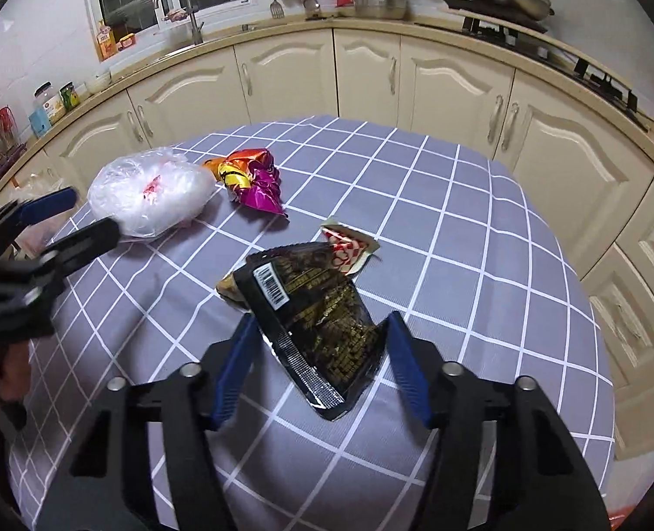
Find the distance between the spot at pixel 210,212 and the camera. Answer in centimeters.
The camera is 18.5 cm from the spot at pixel 210,212.
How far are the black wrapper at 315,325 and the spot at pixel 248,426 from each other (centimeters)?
5.8 cm or so.
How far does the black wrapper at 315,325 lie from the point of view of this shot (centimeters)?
Approximately 10.6 cm.
